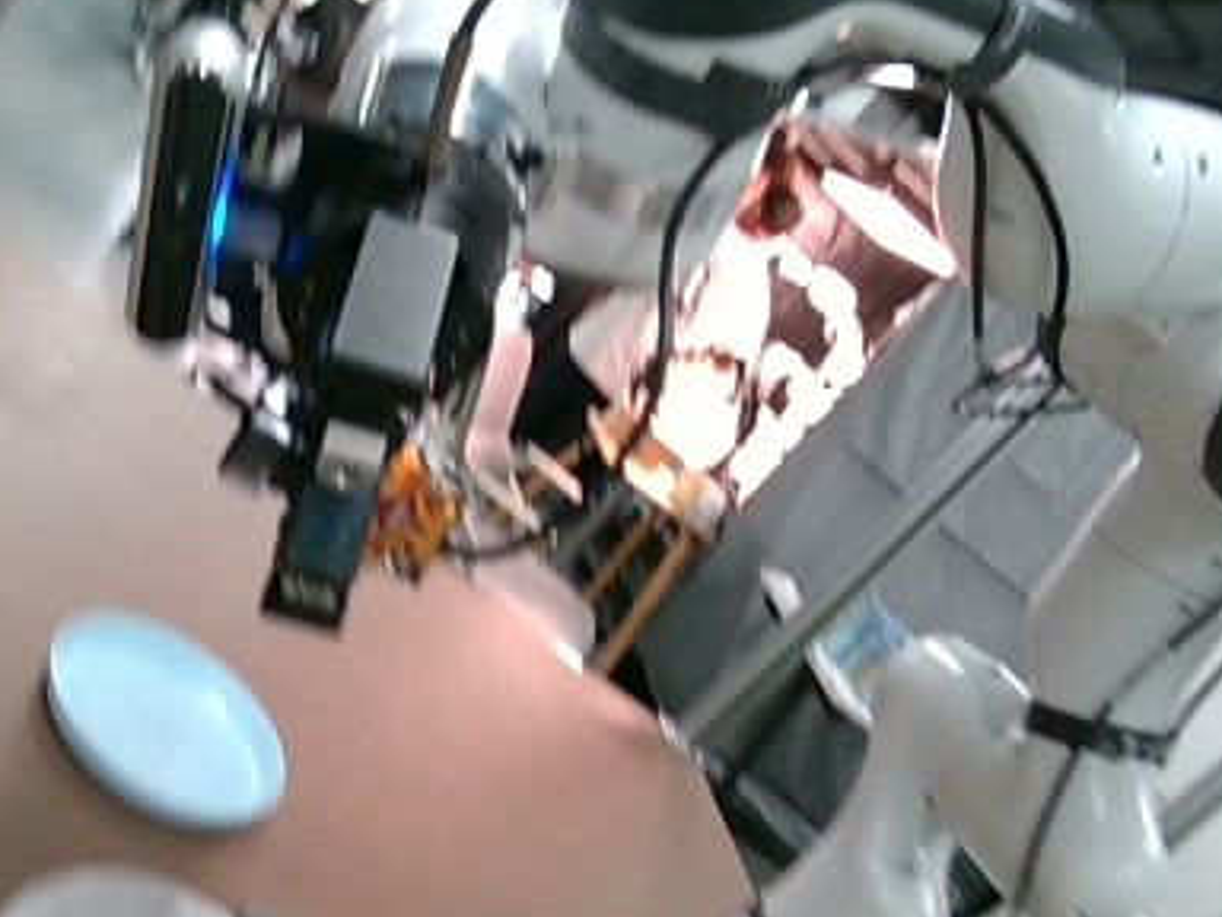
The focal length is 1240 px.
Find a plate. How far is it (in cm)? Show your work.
Pixel: (151, 708)
Opposite edges: (62, 622), (260, 820)
Size in the image = √((260 - 62)² + (820 - 622)²) = 280 px
True size ≈ 19.4 cm
Distance from the camera = focal length · true size / size in the image = 1240 · 19.4 / 280 = 85.9 cm
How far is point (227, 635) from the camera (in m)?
1.041
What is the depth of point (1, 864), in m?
0.665
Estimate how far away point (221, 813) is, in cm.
80.1
